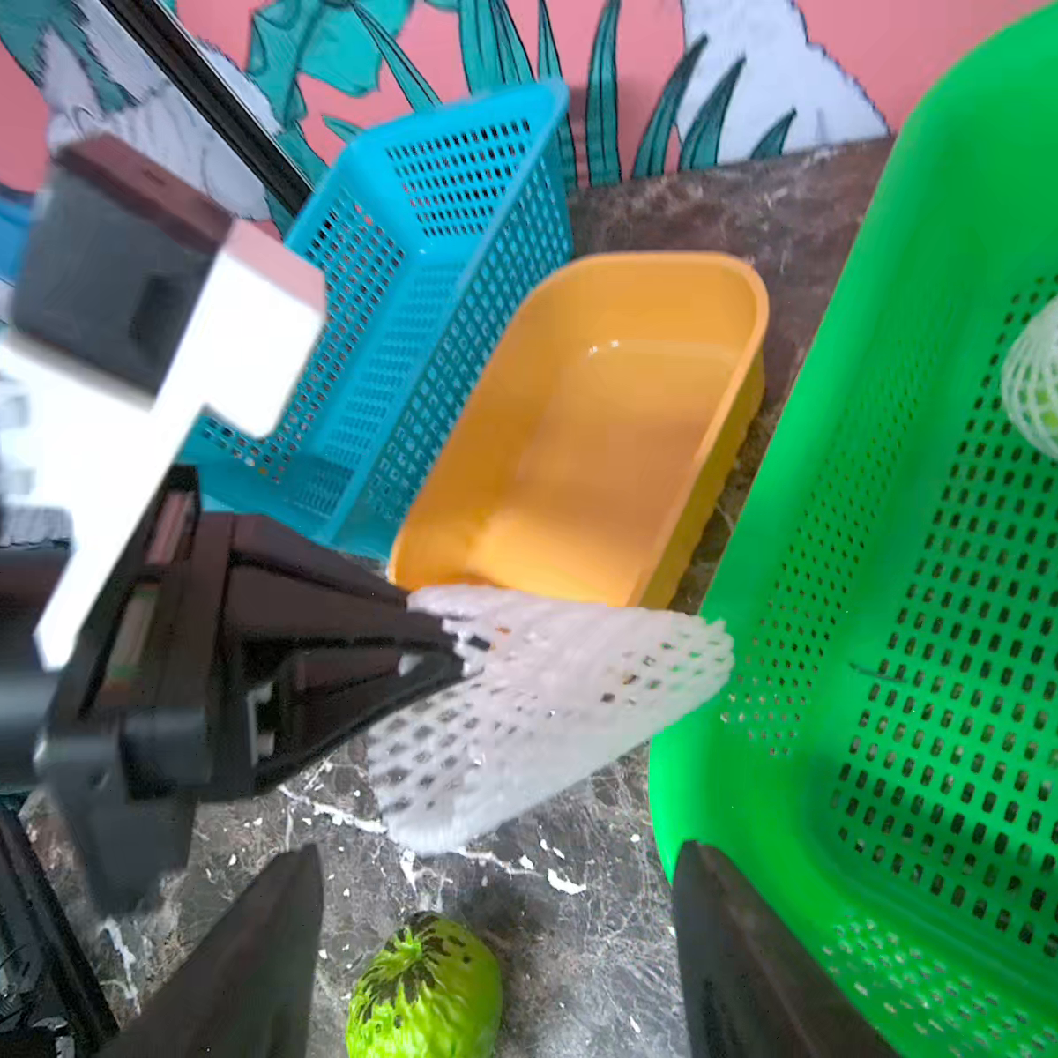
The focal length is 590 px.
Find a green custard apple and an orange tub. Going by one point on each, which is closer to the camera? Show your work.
Green custard apple: at (427, 994), depth ≈ 25.4 cm
Orange tub: at (574, 487), depth ≈ 38.7 cm
Compare the depths: 25.4 < 38.7
Answer: green custard apple
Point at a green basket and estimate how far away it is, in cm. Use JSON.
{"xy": [997, 714], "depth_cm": 23.3}
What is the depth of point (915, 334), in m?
0.263
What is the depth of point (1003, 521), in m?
0.257
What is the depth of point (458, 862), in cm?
33.5
